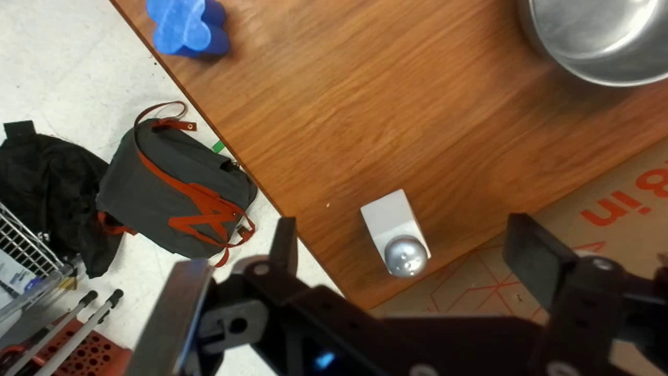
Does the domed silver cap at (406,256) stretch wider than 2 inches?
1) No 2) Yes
1
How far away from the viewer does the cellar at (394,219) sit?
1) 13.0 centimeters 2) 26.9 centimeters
2
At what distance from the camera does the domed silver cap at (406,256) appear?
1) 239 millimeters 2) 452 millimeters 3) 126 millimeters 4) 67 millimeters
1
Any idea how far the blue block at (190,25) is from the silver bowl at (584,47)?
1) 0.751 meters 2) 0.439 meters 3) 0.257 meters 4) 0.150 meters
3
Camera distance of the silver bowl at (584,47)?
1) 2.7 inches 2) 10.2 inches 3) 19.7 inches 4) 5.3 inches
2
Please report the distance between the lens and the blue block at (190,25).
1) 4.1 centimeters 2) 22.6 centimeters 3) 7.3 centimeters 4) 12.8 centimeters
2
